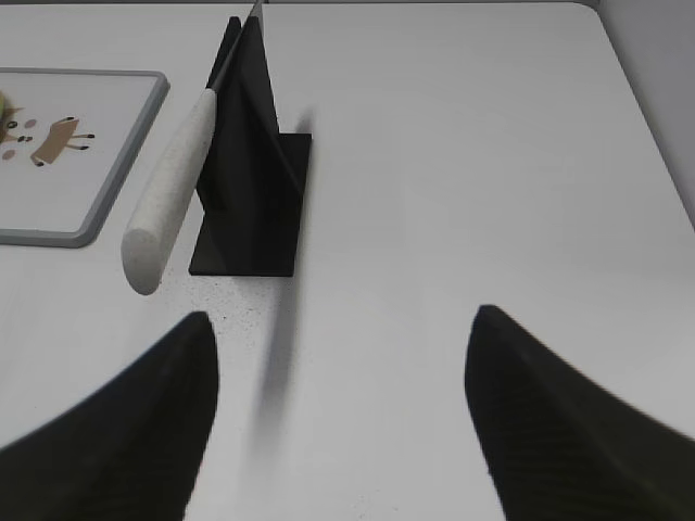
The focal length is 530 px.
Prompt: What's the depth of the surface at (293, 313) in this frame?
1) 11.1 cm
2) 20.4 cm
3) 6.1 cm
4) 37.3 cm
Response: 4

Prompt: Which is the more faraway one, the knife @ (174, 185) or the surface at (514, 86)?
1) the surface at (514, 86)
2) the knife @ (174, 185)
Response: 1

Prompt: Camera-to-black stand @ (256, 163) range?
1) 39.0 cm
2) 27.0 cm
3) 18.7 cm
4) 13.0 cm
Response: 1

